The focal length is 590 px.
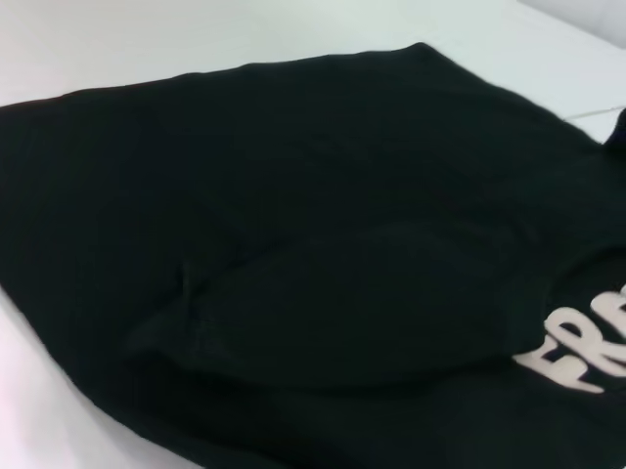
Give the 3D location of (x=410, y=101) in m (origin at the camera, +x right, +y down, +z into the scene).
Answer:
(0.094, -0.124, 0.543)

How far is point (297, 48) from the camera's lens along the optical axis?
0.606m

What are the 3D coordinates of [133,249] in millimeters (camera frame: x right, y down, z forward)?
(-93, 6, 321)

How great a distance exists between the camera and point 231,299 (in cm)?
30.1

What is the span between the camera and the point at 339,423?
257 millimetres

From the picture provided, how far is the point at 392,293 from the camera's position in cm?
32.8

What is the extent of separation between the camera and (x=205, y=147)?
1.363ft

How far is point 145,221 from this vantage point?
0.341 meters

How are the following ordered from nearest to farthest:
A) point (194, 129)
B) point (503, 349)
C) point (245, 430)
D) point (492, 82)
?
point (245, 430)
point (503, 349)
point (194, 129)
point (492, 82)

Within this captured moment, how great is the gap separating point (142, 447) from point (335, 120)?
321 millimetres

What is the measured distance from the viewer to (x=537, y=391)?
0.297 meters

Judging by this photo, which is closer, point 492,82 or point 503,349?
point 503,349

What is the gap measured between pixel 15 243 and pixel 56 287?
40 millimetres

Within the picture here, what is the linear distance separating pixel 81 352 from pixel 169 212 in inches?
4.33

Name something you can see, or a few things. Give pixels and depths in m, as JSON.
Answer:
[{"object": "shirt", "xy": [294, 245], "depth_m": 0.347}, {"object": "lettering", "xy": [582, 357], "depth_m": 0.323}]

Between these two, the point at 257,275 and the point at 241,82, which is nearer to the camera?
the point at 257,275

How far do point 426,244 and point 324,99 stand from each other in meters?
0.201

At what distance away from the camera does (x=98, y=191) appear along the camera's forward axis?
354mm
